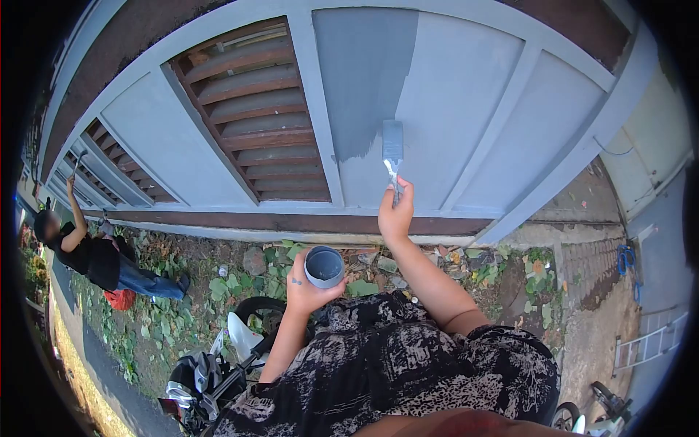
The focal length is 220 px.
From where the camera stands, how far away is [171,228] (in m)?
1.509

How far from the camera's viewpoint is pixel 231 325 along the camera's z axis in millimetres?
887

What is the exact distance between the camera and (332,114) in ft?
1.753

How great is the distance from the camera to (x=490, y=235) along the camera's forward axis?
1183mm

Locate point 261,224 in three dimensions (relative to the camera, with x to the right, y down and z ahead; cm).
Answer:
(-59.0, 4.9, 125.5)

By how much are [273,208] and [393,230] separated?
2.487 ft

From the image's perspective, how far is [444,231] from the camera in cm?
126.0

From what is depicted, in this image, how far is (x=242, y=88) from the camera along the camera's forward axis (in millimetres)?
465

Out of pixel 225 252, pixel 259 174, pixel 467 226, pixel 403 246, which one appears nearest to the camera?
pixel 403 246

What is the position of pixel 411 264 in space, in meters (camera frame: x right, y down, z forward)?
(0.106, 0.096, 0.436)

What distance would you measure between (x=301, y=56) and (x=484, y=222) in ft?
3.855

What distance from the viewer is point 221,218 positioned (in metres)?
1.219

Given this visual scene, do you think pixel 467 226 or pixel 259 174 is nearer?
pixel 259 174

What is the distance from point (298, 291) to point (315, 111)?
41.5 cm

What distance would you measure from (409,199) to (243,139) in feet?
1.877

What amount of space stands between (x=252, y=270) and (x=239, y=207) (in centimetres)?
61.5

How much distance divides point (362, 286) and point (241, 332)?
0.794m

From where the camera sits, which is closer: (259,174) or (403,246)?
(403,246)

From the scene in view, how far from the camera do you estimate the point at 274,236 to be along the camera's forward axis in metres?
1.397

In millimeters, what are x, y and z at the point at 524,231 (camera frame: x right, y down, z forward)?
(1386, 125, 1496)

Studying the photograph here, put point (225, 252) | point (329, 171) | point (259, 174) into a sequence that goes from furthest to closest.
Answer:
1. point (225, 252)
2. point (259, 174)
3. point (329, 171)

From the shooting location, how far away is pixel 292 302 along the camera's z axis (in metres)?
0.409
